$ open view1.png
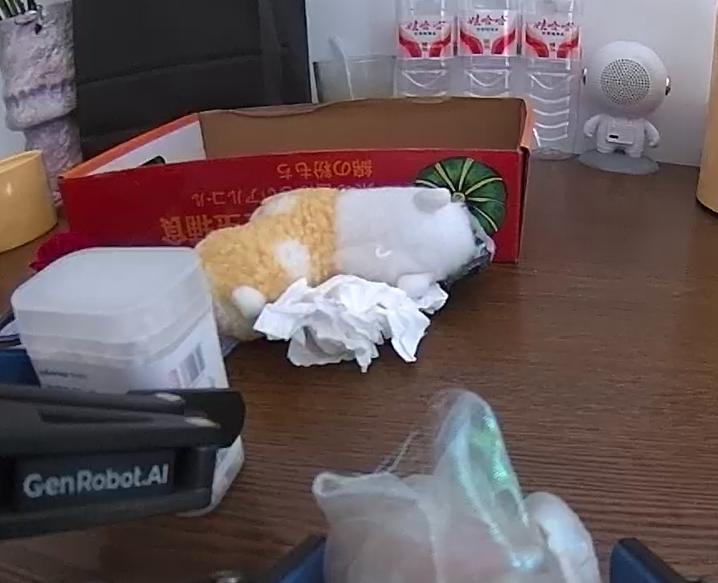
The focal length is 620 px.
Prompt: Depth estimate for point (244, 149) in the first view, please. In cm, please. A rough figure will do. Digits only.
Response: 62

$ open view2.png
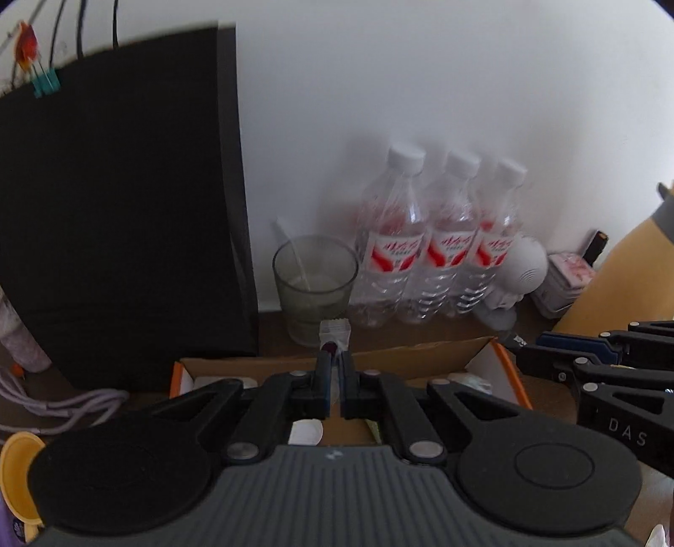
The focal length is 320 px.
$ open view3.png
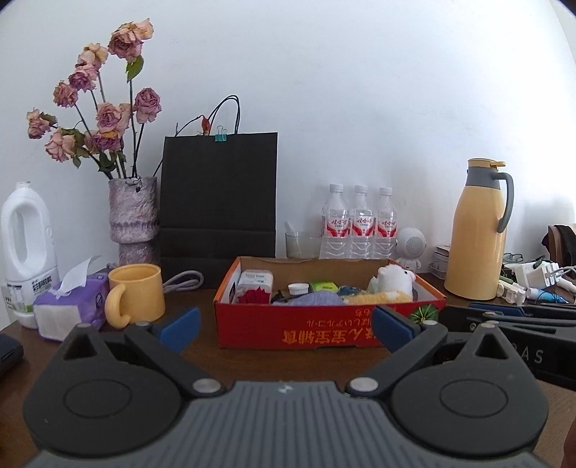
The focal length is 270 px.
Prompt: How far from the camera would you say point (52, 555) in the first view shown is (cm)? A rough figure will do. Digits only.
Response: 19

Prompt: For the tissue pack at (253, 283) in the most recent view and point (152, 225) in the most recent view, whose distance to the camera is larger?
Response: point (152, 225) in the most recent view

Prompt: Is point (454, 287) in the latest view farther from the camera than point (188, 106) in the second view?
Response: Yes

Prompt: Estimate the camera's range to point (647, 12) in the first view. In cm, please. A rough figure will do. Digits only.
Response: 56

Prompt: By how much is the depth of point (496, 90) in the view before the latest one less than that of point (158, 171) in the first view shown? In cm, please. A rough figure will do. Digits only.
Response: 15

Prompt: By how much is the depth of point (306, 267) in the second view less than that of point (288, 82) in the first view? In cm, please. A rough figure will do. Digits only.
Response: 31

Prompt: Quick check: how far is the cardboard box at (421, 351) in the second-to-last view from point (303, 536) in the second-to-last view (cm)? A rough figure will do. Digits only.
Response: 29

